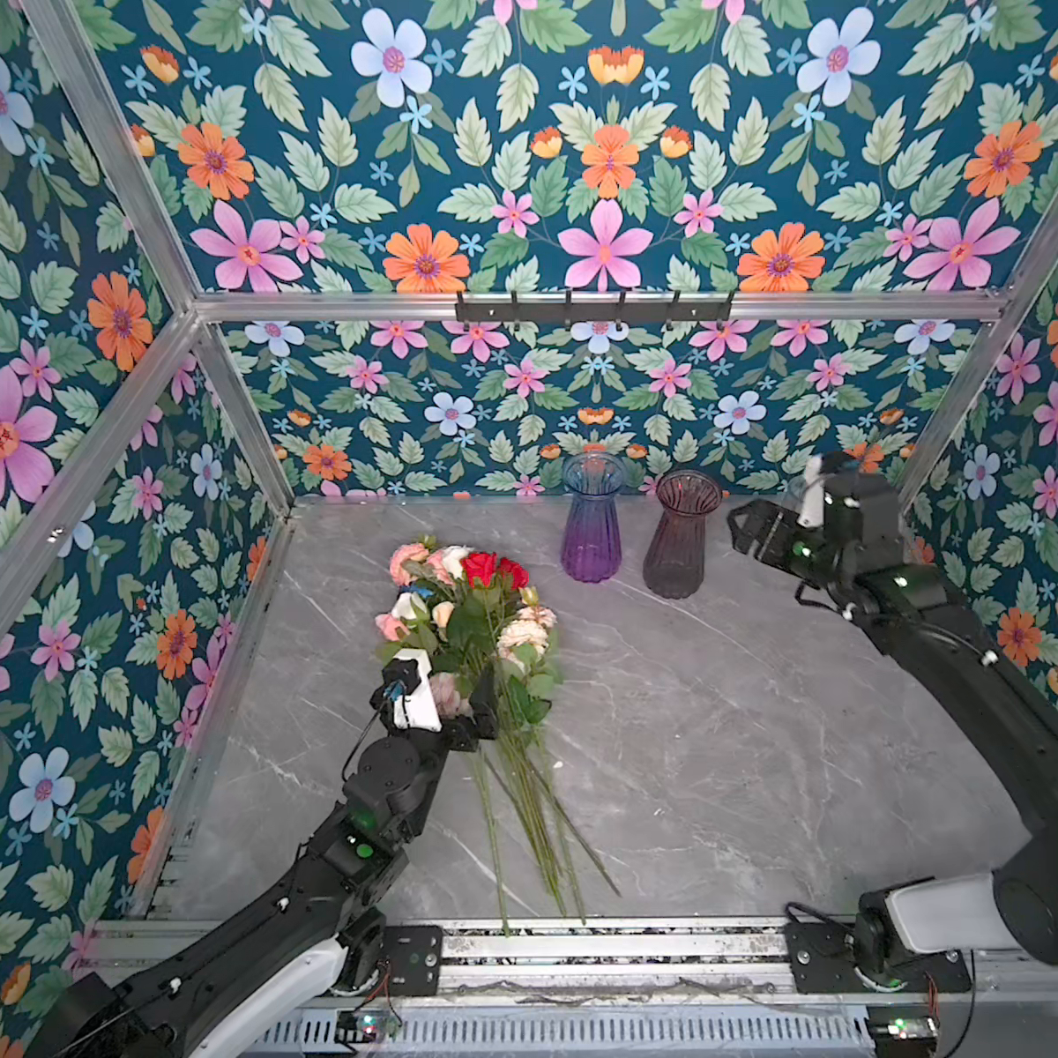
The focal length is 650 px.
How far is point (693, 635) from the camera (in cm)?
104.7
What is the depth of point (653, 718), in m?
0.951
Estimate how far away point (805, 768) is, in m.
0.903
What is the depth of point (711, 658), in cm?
101.3
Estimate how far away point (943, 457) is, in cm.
114.0
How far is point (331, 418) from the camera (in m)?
1.115
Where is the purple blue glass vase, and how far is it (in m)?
(591, 529), 0.998 m
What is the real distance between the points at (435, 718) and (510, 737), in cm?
21.2
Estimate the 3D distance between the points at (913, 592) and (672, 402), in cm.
62.2
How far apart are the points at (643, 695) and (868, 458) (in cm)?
62.8
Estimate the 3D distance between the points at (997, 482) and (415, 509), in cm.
97.9
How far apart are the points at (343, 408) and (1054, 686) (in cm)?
115.9
